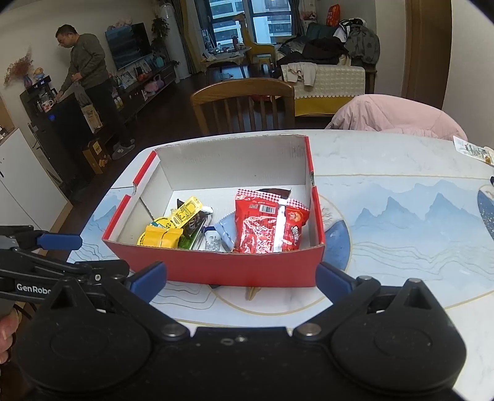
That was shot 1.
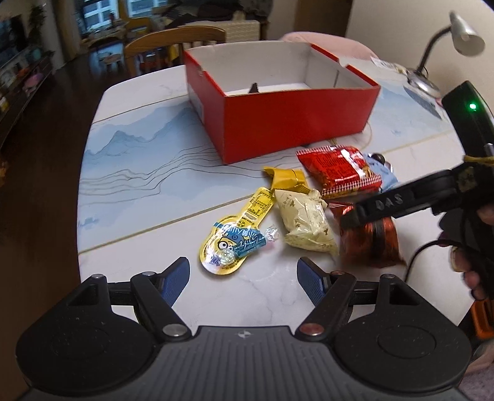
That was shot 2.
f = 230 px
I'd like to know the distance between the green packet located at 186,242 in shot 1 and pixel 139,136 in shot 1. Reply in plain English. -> The green packet located at 186,242 in shot 1 and pixel 139,136 in shot 1 are 2.63 m apart.
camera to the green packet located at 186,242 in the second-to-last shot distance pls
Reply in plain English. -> Along the camera's viewing axis, the green packet located at 186,242 in the second-to-last shot is 0.35 m out.
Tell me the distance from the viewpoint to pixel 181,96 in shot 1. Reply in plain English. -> The z-distance from the camera to pixel 181,96 in shot 1 is 3.30 m.
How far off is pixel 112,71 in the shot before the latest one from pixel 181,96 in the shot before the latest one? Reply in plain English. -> Between pixel 181,96 in the shot before the latest one and pixel 112,71 in the shot before the latest one, the distance is 1.22 m.
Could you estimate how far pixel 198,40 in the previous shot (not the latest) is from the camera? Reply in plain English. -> Relative to the camera, pixel 198,40 in the previous shot (not the latest) sits at a depth of 3.73 m.
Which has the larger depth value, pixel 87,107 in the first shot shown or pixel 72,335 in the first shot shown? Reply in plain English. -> Of the two, pixel 87,107 in the first shot shown and pixel 72,335 in the first shot shown, the farther is pixel 87,107 in the first shot shown.
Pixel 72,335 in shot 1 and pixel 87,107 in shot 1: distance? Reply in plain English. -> A straight line from pixel 72,335 in shot 1 to pixel 87,107 in shot 1 would be 2.84 m long.
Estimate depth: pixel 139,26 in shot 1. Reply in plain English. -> The camera is separated from pixel 139,26 in shot 1 by 2.81 m.
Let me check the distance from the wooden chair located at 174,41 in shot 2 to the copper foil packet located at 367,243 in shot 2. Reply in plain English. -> Going straight from the wooden chair located at 174,41 in shot 2 to the copper foil packet located at 367,243 in shot 2 covers 1.04 m.
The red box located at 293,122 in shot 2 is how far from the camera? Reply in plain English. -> Looking through the camera, the red box located at 293,122 in shot 2 is about 0.31 m away.
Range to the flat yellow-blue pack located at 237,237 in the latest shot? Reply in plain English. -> The range from the camera to the flat yellow-blue pack located at 237,237 in the latest shot is 0.25 m.
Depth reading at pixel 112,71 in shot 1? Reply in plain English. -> The estimated depth of pixel 112,71 in shot 1 from the camera is 2.57 m.
